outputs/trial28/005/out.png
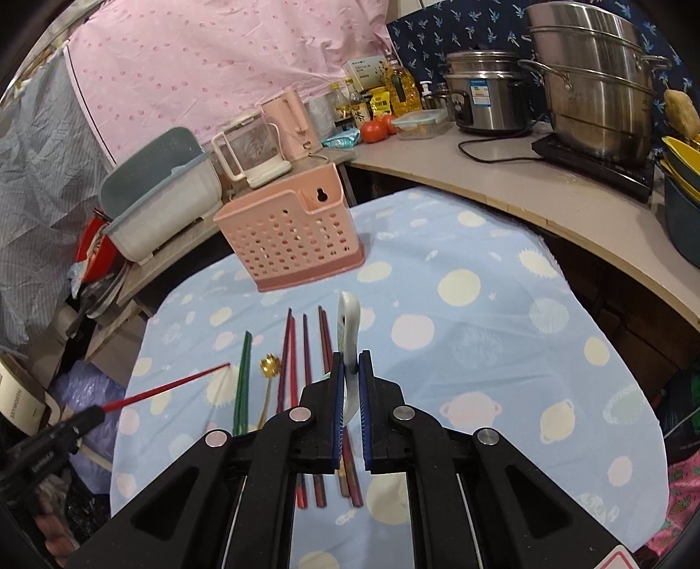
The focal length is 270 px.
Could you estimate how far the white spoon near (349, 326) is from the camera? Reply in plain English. The depth of the white spoon near (349, 326) is 106 millimetres.
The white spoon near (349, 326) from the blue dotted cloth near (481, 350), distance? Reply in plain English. Measured in 3D, the distance from the white spoon near (349, 326) to the blue dotted cloth near (481, 350) is 190 millimetres.
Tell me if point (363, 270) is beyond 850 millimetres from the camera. No.
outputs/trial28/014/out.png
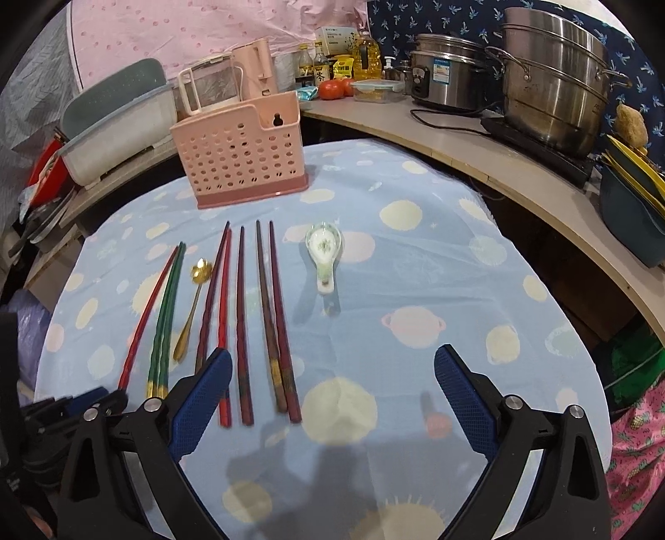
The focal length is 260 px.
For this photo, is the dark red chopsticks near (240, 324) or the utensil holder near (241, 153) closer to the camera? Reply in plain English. The nearer to the camera, of the dark red chopsticks near (240, 324) and the utensil holder near (241, 153), is the dark red chopsticks.
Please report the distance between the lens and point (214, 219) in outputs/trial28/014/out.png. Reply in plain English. Seen from the camera, point (214, 219) in outputs/trial28/014/out.png lies at a depth of 335 millimetres.
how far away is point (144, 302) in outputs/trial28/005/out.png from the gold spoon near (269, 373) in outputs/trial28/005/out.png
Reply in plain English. The actual distance between the gold spoon near (269, 373) in outputs/trial28/005/out.png and point (144, 302) in outputs/trial28/005/out.png is close to 632 millimetres.
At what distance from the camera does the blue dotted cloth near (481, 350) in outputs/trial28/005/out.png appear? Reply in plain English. The image puts the blue dotted cloth near (481, 350) in outputs/trial28/005/out.png at a depth of 240 millimetres.
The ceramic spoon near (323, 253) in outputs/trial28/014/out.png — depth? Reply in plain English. The z-distance from the camera to the ceramic spoon near (323, 253) in outputs/trial28/014/out.png is 267 millimetres.
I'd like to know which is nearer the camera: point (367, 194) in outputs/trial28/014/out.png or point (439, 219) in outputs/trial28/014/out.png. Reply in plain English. Between point (367, 194) in outputs/trial28/014/out.png and point (439, 219) in outputs/trial28/014/out.png, the lens is nearest to point (439, 219) in outputs/trial28/014/out.png.
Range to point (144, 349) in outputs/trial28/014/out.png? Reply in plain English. The z-distance from the camera to point (144, 349) in outputs/trial28/014/out.png is 200 millimetres.
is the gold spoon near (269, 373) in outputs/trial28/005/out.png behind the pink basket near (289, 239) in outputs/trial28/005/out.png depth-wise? No.
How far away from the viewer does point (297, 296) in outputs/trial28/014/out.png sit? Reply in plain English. The estimated depth of point (297, 296) in outputs/trial28/014/out.png from the camera is 232 millimetres.
